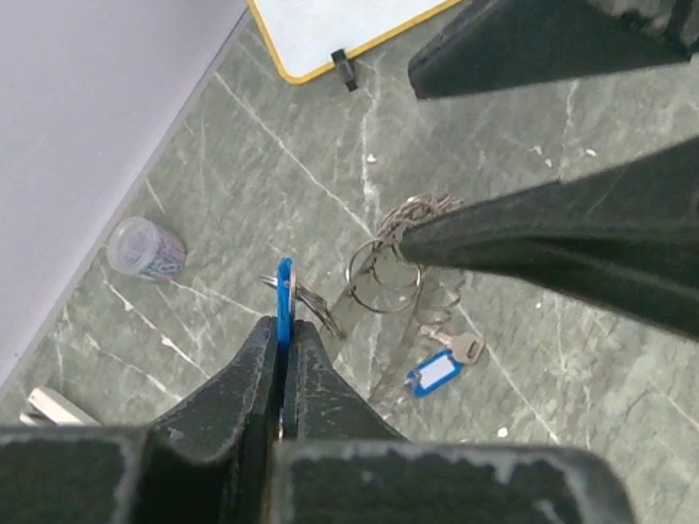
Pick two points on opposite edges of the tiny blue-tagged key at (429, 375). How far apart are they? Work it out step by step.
Physical size ≈ 4.0 cm
Edge pixels: (411, 387), (454, 360)
Size in the image = √((454 - 411)² + (387 - 360)²) = 51 px
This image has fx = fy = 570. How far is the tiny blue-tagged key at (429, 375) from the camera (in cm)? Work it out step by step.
Depth = focal length · physical size / size in the image = 570 · 4.0 / 51 = 44.7 cm
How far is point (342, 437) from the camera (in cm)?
7.4
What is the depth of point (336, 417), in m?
0.082
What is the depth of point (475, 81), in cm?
15.5
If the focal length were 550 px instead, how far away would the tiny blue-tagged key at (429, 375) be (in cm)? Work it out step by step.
Depth = focal length · physical size / size in the image = 550 · 4.0 / 51 = 43.1 cm
